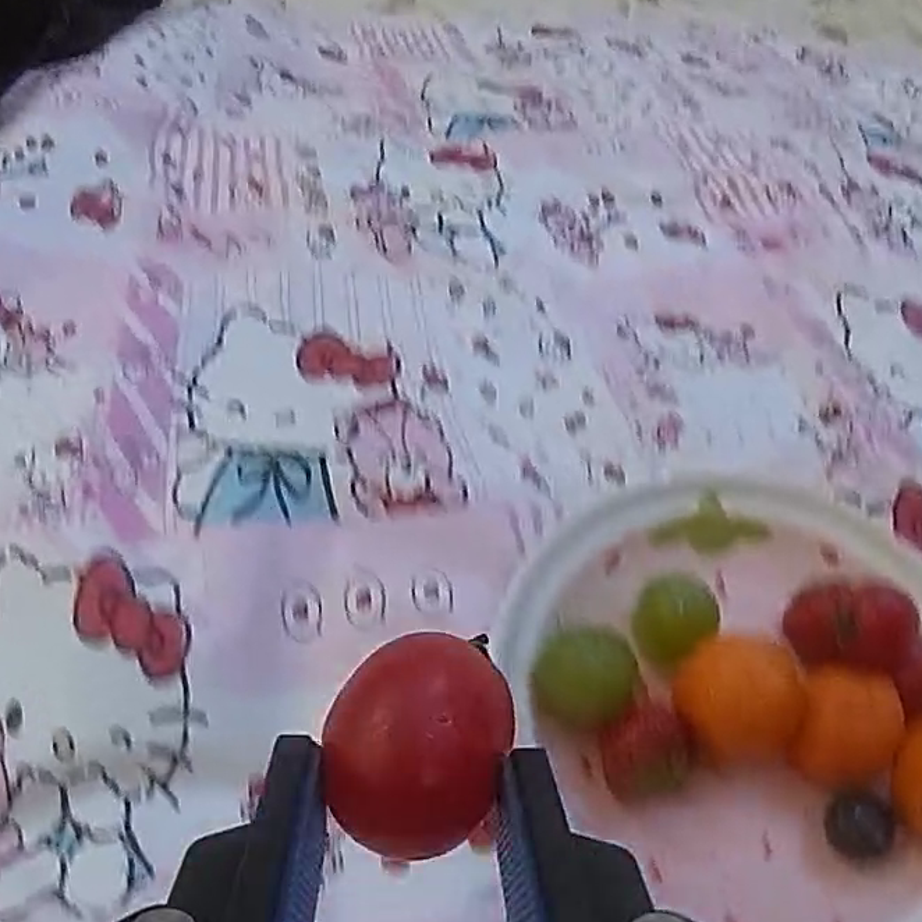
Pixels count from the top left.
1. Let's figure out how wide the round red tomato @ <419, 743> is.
It's about 2.8 cm across.
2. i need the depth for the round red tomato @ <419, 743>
Maybe 11.6 cm.
